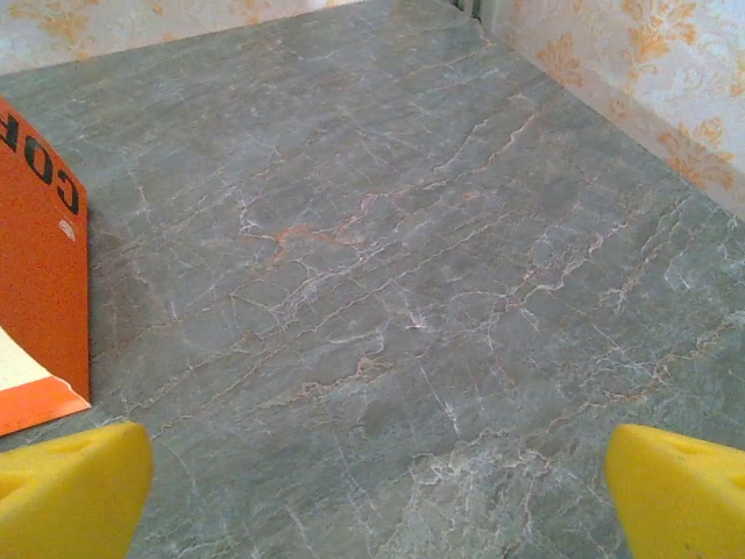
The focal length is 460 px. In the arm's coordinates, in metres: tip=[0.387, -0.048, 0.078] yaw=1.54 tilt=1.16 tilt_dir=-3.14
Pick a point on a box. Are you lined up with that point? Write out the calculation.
Box: at (42, 197)
Where the gripper would land, going straight down: (393, 521)
Offset right in the picture ~ -0.147 m
Offset up in the picture ~ 0.117 m
Picture right, in the arm's axes = (cos(yaw), sin(yaw)) = (cos(1.54), sin(1.54)) = (0.031, 1.000)
Picture up, in the arm's axes = (-sin(yaw), cos(yaw)) = (-1.000, 0.031)
Move = offset right * picture right + offset up * picture up = -0.147 * (0.031, 1.000) + 0.117 * (-1.000, 0.031) = (-0.122, -0.143) m
New position = tip + move = (0.387, -0.048) + (-0.122, -0.143) = (0.265, -0.191) m
Length of the move = sqrt((-0.122)**2 + (-0.143)**2) = 0.188 m
Lined up (within 0.02 m)? 0.188 >= 0.02, so no
